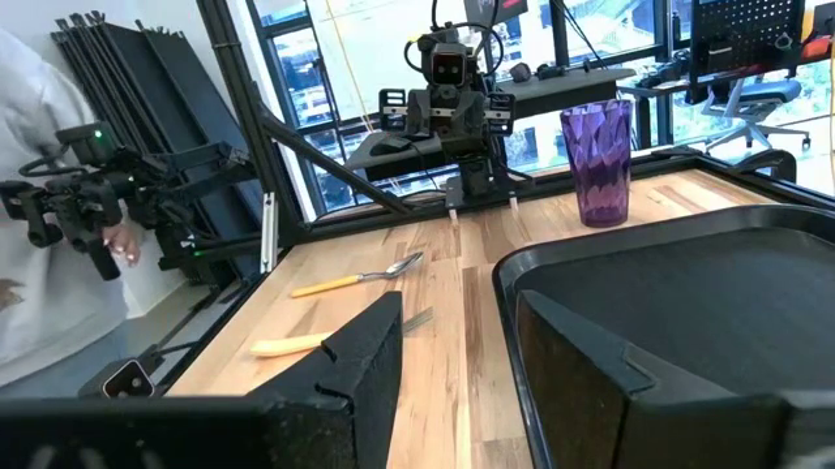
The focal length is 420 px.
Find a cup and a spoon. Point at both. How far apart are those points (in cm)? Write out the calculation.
Cup: pixel (598, 121), depth ≈ 52.4 cm
Spoon: pixel (401, 266), depth ≈ 60.2 cm
Offset in the image plane ≈ 31.0 cm
Depth offset = 60.2 − 52.4 = 7.8 cm
Total distance = √(offset in the image plane² + depth offset²) = √(31.0² + 7.8²) = 32.0 cm
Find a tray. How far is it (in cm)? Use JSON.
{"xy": [668, 314], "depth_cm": 37.7}
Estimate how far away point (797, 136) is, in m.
2.993
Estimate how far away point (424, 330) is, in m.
0.446
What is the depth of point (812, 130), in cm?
296.2
